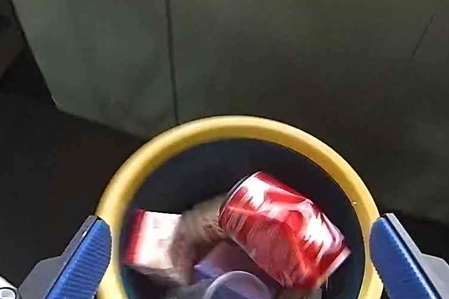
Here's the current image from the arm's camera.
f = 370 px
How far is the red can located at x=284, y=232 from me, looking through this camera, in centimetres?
28.4 centimetres

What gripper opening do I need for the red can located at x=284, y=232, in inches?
2.8 inches

